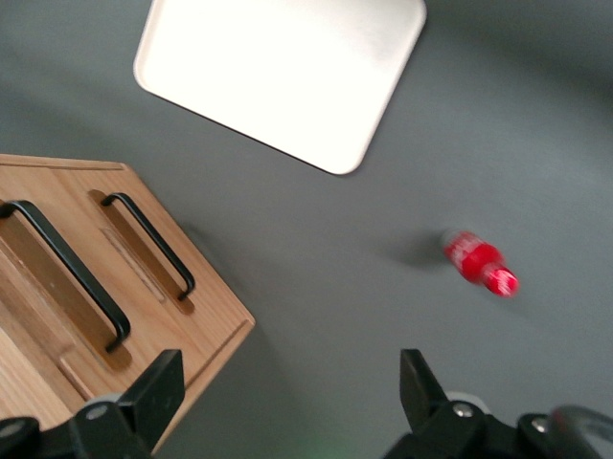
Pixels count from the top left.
Exercise: find the lateral displacement from the fingertips to the thin black handle located at (43, 227).
Answer:
23.8 centimetres to the left
Need the vertical delta between the gripper's pointing axis and the thin black handle located at (43, 227) in tool coordinates.
Answer:
3.2 centimetres up
I want to know how far the thin black handle located at (43, 227) is from the camera.
Answer:
About 33.7 centimetres
